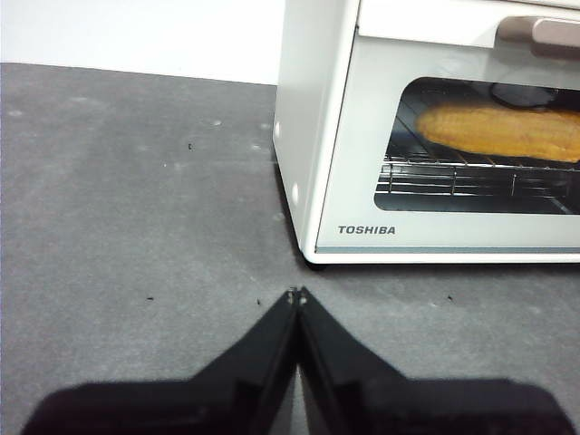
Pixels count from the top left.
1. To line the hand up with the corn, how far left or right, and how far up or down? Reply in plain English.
The end effector points straight at the corn after shifting 11.3 centimetres right and 3.4 centimetres up.
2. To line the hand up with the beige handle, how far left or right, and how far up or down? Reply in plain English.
The end effector points straight at the beige handle after shifting 11.6 centimetres right and 8.3 centimetres up.
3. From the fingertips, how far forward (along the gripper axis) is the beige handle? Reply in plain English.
Projected onto the approach axis, the distance from the fingertips to the beige handle comes to 10.2 centimetres.
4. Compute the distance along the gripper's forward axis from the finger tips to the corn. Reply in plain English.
The fingertips would draw level with the corn after a forward move of 15.0 centimetres.
